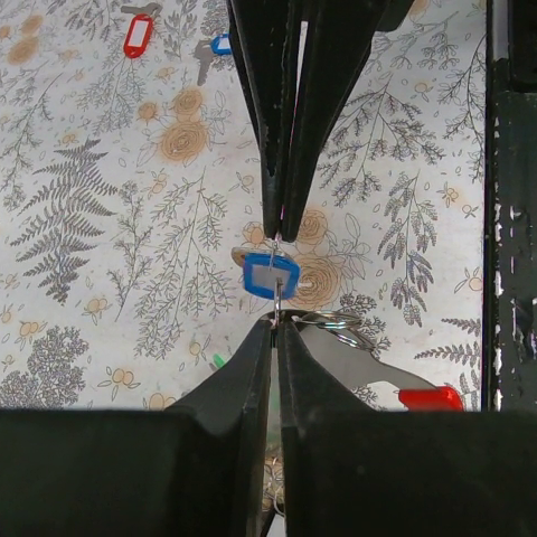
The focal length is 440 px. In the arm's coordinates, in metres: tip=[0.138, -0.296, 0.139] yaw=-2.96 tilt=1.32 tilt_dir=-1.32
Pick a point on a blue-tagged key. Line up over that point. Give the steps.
Blue-tagged key: pixel (264, 269)
Where the gripper would land: (327, 391)
Error right in the picture ≈ -0.001 m
Error up in the picture ≈ 0.021 m
Picture right, in the arm's axes = (cos(yaw), sin(yaw)) = (cos(-2.96), sin(-2.96)) = (-0.984, -0.181)
Picture up, in the arm's axes = (-sin(yaw), cos(yaw)) = (0.181, -0.984)
Move = error right · picture right + error up · picture up = -0.001 · (-0.984, -0.181) + 0.021 · (0.181, -0.984) = (0.005, -0.020) m
Goal = tip + move = (0.138, -0.296) + (0.005, -0.020) = (0.143, -0.316) m
Length of the move = √(0.005² + (-0.020)²) = 0.021 m
Already lined up (within 0.02 m)? 0.021 ≥ 0.02, so no
